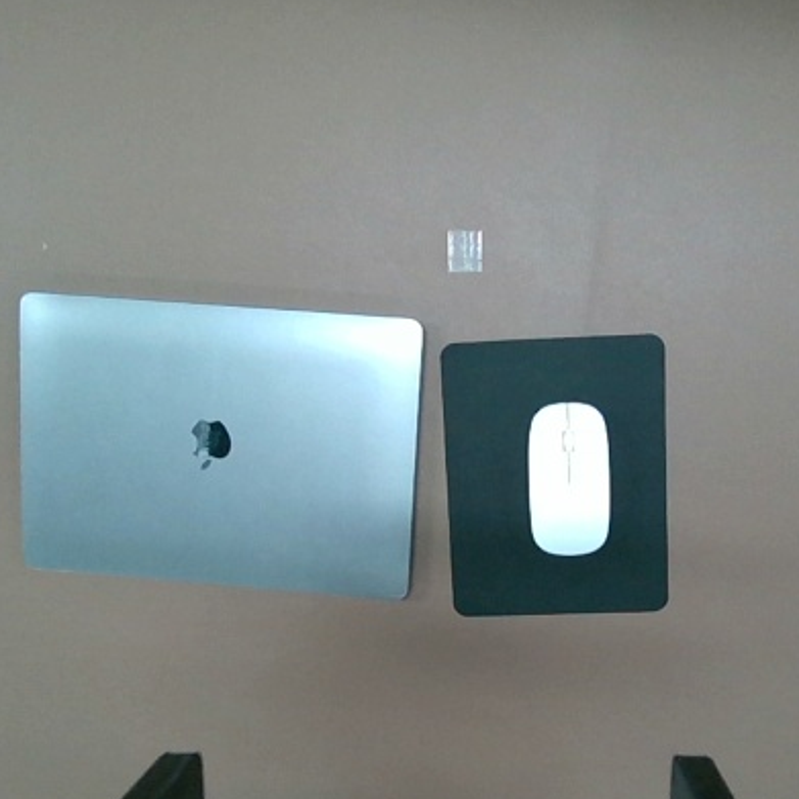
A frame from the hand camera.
finger alignment to the white mouse located at <567, 434>	2.7 in to the right, 2.2 in up
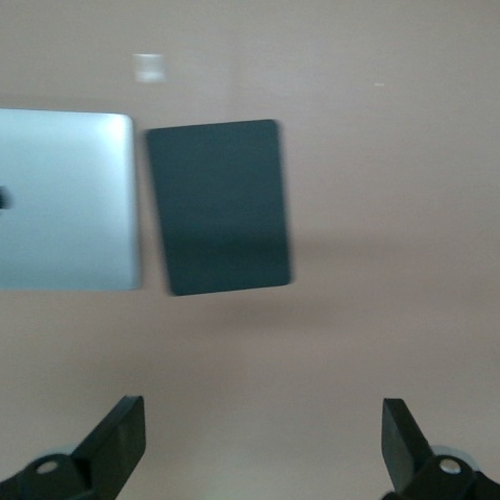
finger alignment to the silver laptop located at <44, 181>	10.8 in to the left, 4.7 in up
